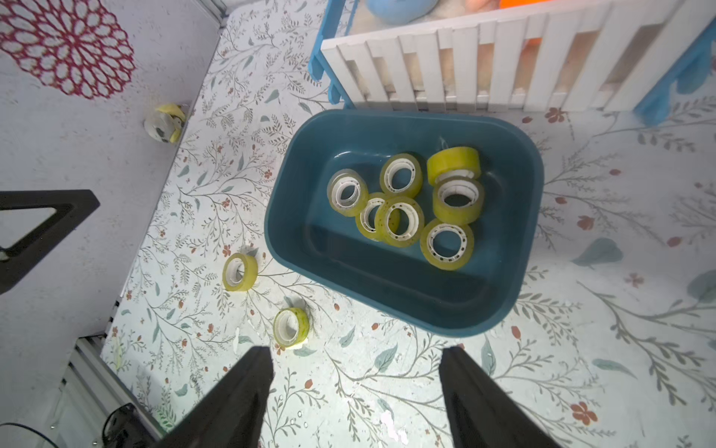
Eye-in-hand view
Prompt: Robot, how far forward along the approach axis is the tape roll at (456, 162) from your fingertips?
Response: Looks like 159mm.

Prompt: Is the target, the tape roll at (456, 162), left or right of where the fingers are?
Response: That's right.

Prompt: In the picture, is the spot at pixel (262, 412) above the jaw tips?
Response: No.

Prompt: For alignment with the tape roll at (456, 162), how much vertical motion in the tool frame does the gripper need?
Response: Around 31mm up, I think.

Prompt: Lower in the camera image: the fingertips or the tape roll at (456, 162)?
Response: The fingertips are lower in the camera image.

